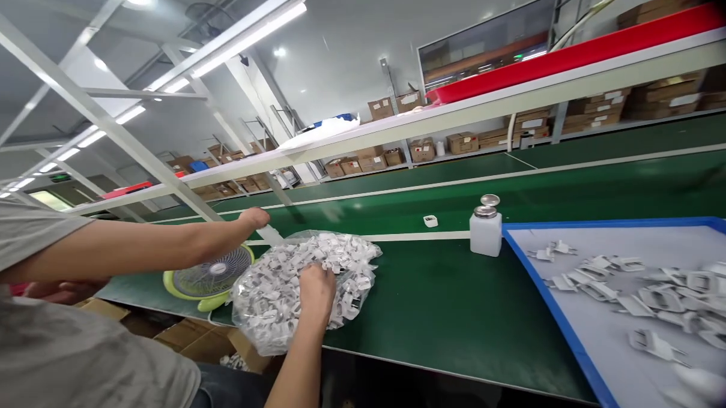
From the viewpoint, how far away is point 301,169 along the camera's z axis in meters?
4.27

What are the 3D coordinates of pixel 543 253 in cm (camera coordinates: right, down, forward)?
(38.8, 14.2, 43.6)

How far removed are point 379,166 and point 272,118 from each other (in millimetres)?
2228

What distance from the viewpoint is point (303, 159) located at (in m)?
0.52

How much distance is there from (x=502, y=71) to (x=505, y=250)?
49.2 cm

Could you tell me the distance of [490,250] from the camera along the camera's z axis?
0.47 meters

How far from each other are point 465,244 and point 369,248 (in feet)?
0.88

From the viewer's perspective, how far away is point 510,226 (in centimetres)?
54.3

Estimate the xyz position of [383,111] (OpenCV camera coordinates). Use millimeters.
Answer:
(282, -1774, 2686)

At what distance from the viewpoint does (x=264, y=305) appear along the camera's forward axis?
0.46 m

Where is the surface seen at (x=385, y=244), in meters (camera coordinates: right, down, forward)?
(0.069, 0.168, 0.596)

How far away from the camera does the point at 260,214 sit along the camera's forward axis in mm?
586

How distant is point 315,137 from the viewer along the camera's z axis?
497mm

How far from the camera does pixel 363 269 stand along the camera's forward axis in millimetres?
509

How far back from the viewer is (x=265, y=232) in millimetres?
693

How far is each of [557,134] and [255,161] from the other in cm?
377.2
